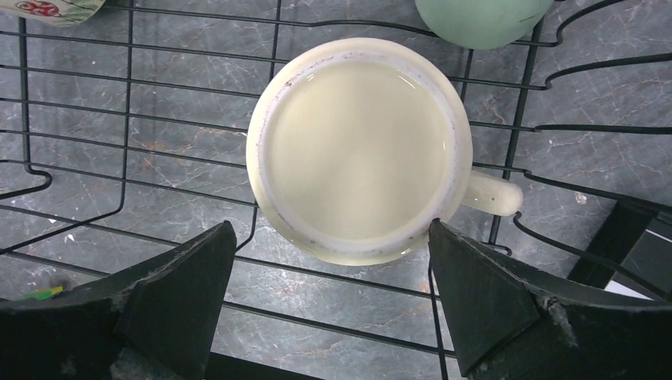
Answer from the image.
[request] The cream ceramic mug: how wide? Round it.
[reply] approximately 10 cm
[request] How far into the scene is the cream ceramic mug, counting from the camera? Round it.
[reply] approximately 15 cm
